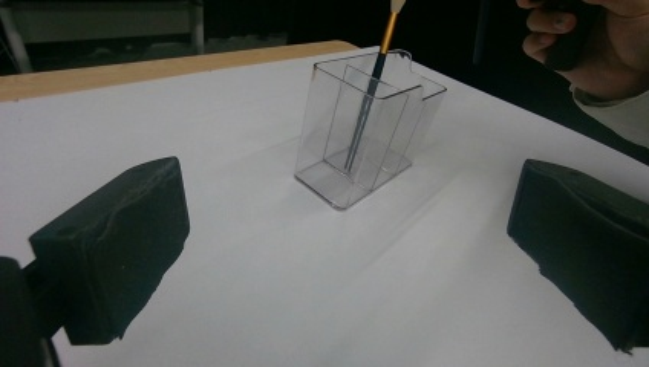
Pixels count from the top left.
Question: Depth estimate for the spot at <159, 20>, please. Answer in centimetres.
Answer: 162.9 cm

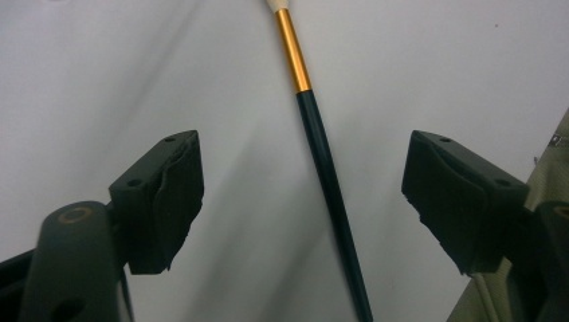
Question: Depth estimate for the brush at <321, 144>, please. Answer in centimetres.
Answer: 12.8 cm

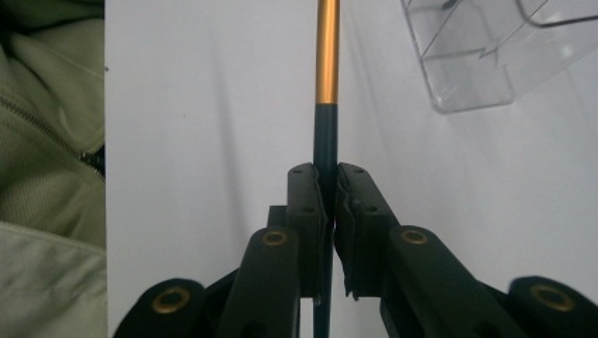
Question: Depth estimate for the brush at <325, 72>, please. Answer in centimetres.
Answer: 8.6 cm

